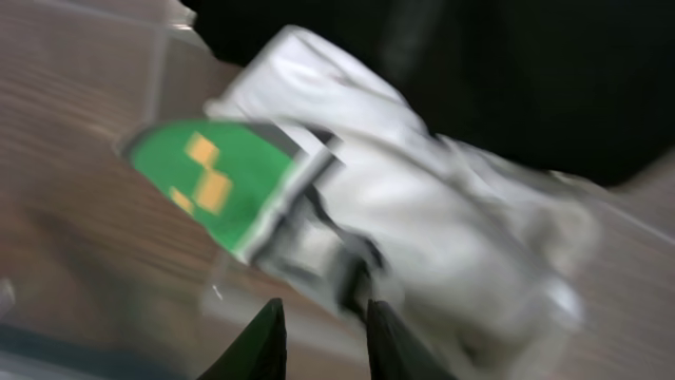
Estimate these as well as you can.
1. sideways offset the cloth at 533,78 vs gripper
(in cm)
right: 7.1
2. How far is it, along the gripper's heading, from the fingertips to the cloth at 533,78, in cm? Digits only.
5.5
